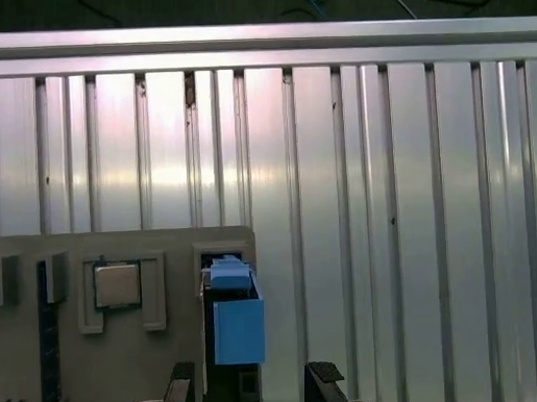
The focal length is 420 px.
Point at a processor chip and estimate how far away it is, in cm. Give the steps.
Position in the image: (115, 285)
Endpoints: (95, 286), (139, 283)
Apparent size = √((139 − 95)² + (286 − 283)²) = 44 px
Actual size ≈ 3.2 cm
Depth = focal length × actual size / apparent size = 420 × 3.2 / 44 = 30.5 cm
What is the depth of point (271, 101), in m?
0.34
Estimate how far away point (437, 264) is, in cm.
33.8
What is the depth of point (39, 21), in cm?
117.2
